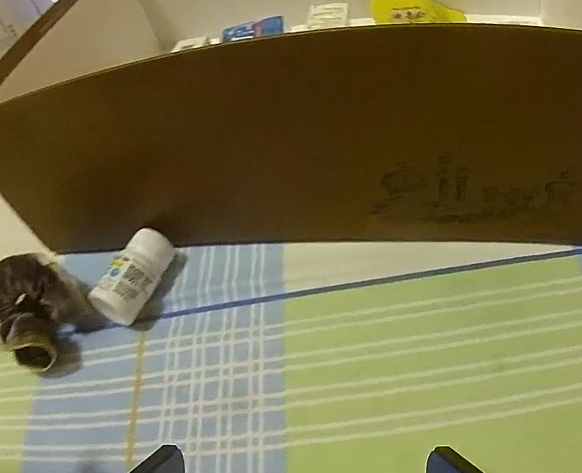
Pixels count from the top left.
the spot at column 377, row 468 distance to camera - 19.9 centimetres.
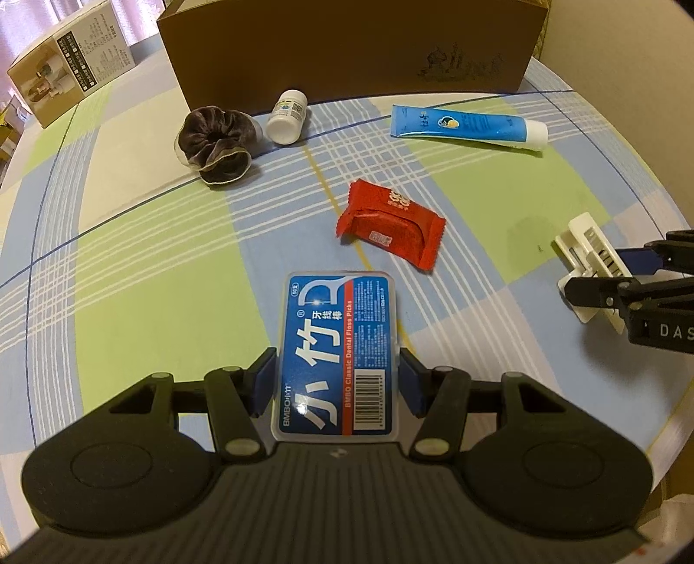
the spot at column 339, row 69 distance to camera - 25.0 centimetres.
